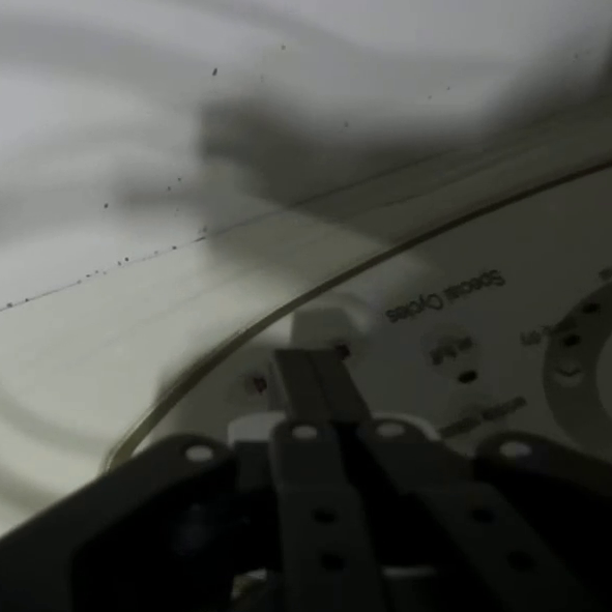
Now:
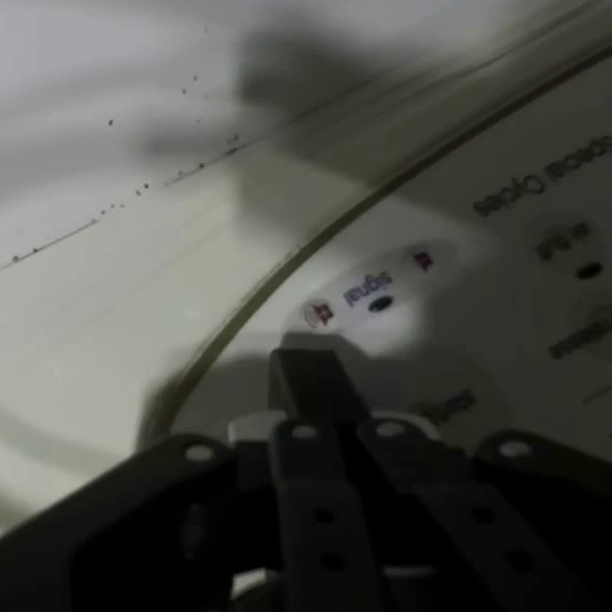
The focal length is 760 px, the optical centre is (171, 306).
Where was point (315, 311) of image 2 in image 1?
[253, 382]
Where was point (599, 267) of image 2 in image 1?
[474, 375]
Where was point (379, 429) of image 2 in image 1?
on the gripper
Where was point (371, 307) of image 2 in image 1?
hidden
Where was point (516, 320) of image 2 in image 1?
[407, 409]
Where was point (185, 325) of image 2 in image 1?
[146, 380]
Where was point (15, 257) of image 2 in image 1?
[9, 303]
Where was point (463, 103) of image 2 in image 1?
[389, 226]
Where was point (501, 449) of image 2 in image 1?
on the gripper
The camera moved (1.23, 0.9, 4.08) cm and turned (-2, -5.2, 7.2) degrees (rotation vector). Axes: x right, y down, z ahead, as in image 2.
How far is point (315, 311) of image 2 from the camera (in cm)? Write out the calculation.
In image 1: (253, 382)
Lens distortion: small
Without the rotation = (253, 382) rotated by (2, 5.2, -7.2) degrees = (331, 341)
Parallax in y = 341 - 311 = 30 px
Pixels from centre = 341 - 306 = 35 px
Depth = (focal length * move down - pixels from centre * move ahead) / parallax = (760 * 0.9 - 35 * 4.08) / 30 = (684 - 142.8) / 30 = 541.2 / 30 = 18.0 cm
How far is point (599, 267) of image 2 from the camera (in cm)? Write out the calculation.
In image 1: (474, 375)
Lens distortion: small
Without the rotation = (474, 375) rotated by (2, 5.2, -7.2) degrees = (561, 306)
Parallax in y = 306 - 267 = 39 px
Pixels from centre = 306 - 306 = 0 px
Depth = (focal length * move down - pixels from centre * move ahead) / parallax = (760 * 0.9 - 0 * 4.08) / 39 = (684 - 0) / 39 = 684 / 39 = 17.5 cm
